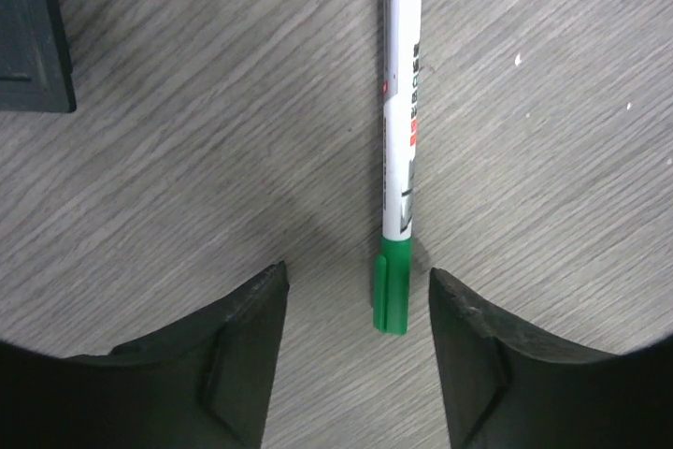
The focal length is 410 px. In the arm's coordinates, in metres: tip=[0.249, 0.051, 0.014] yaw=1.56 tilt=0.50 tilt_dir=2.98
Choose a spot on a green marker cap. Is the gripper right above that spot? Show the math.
Green marker cap: at (392, 264)
Where the gripper would land: (355, 267)
Error right in the image ≈ 0.013 m
Error up in the image ≈ 0.005 m
Image right, in the arm's axes = (cos(yaw), sin(yaw)) = (cos(1.56), sin(1.56)) = (0.011, 1.000)
Image up, in the arm's axes = (-sin(yaw), cos(yaw)) = (-1.000, 0.011)
Move = error right * image right + error up * image up = 0.013 * (0.011, 1.000) + 0.005 * (-1.000, 0.011) = (-0.005, 0.013) m
New position = tip + move = (0.249, 0.051) + (-0.005, 0.013) = (0.244, 0.064) m
Length of the move = sqrt((-0.005)^2 + 0.013^2) = 0.014 m
Lined up (within 0.02 m)? 0.014 < 0.02, so yes
